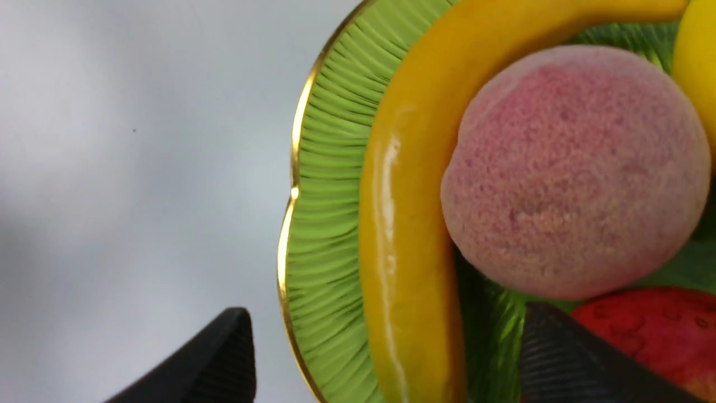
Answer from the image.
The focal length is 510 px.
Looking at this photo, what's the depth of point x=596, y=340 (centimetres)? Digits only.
9.4
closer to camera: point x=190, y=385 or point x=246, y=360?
point x=190, y=385
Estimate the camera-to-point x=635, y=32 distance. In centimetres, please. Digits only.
16.5
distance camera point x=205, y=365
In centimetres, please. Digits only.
8.9
